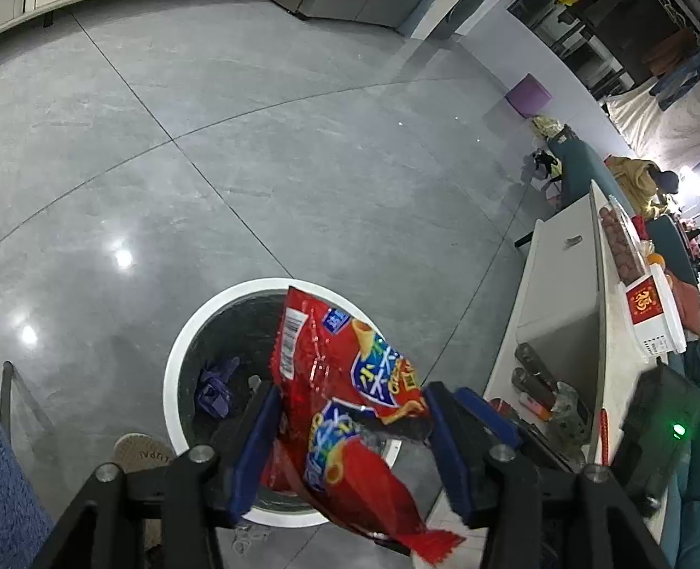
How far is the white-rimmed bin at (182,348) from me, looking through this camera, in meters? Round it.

0.26 m.

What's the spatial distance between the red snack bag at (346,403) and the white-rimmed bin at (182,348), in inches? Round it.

8 in.

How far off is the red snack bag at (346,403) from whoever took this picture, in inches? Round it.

5 in.

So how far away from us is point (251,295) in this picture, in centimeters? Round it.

32 cm.

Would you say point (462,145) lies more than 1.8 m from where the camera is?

No.

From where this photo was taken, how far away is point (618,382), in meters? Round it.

0.36 m.

